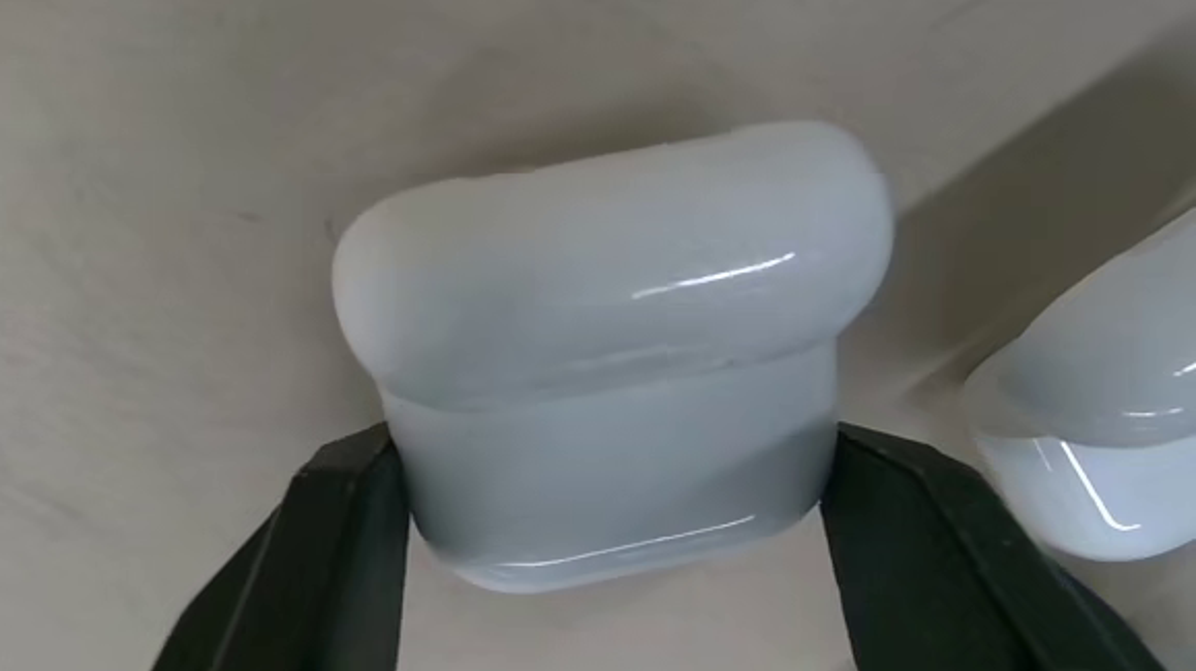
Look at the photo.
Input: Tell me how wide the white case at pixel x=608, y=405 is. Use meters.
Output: about 0.046 meters
